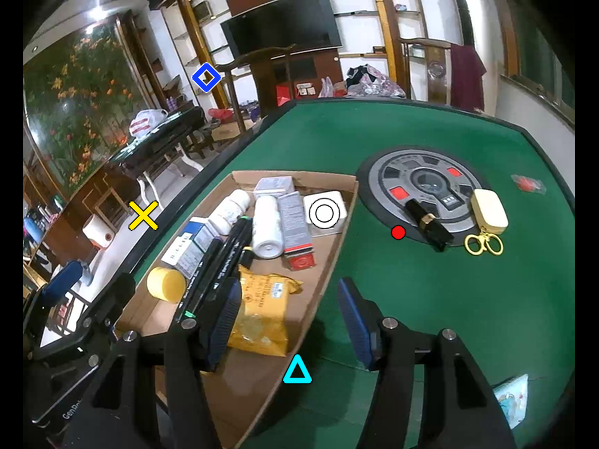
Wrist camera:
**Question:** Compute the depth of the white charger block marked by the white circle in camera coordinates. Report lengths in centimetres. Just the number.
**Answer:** 23.5

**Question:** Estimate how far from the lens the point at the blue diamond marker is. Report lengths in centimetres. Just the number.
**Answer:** 210.6

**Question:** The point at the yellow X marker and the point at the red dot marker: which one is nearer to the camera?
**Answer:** point at the red dot marker

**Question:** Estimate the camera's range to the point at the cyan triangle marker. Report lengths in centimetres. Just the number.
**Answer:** 15.5

